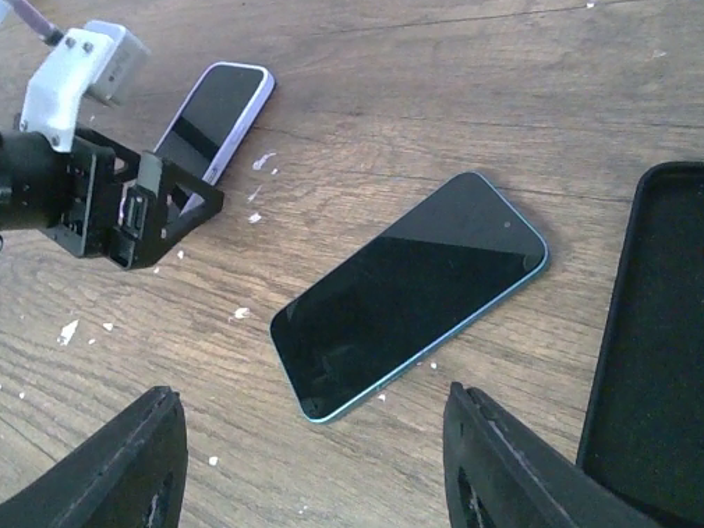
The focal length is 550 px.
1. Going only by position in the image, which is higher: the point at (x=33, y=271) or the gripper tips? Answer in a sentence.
In the image, the point at (x=33, y=271) appears higher than the gripper tips.
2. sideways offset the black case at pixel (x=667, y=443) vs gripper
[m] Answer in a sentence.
The arm's lateral step to align the jaws with the black case at pixel (x=667, y=443) is 0.133 meters to the right.
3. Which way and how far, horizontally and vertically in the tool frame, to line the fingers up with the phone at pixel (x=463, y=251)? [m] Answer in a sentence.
The alignment correction needed for the phone at pixel (x=463, y=251) in the tool frame is 0.075 meters to the right and 0.057 meters down.
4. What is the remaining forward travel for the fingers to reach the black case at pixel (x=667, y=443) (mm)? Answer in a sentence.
Measured along the approach axis, the fingertips are short of the black case at pixel (x=667, y=443) by 79 millimeters.
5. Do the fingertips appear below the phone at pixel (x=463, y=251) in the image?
Yes.
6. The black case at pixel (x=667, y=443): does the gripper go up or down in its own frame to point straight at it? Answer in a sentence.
To aim directly at the black case at pixel (x=667, y=443), the end effector must shift, in its own frame, down.
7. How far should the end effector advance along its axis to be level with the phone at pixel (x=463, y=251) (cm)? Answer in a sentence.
The approach-axis offset between the TCP and the phone at pixel (x=463, y=251) is 17.3 centimeters.
